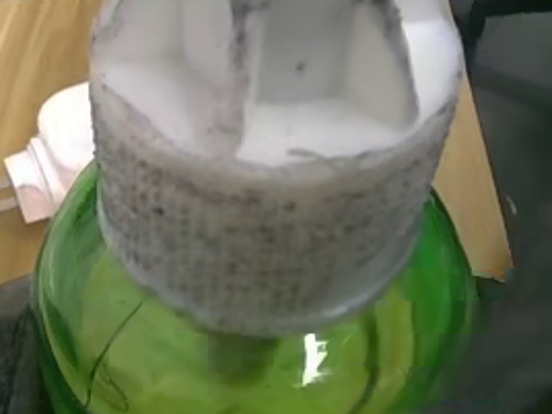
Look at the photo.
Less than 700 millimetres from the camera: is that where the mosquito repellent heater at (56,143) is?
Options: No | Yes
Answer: Yes
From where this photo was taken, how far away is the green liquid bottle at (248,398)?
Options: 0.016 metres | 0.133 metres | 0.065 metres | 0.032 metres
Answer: 0.065 metres
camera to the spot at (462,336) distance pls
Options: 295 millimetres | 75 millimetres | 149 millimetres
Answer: 75 millimetres
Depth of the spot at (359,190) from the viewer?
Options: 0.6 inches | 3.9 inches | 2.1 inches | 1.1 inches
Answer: 2.1 inches
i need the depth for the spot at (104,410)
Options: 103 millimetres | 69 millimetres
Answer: 69 millimetres
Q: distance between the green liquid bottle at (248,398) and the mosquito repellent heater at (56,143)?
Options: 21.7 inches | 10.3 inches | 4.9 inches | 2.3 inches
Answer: 10.3 inches
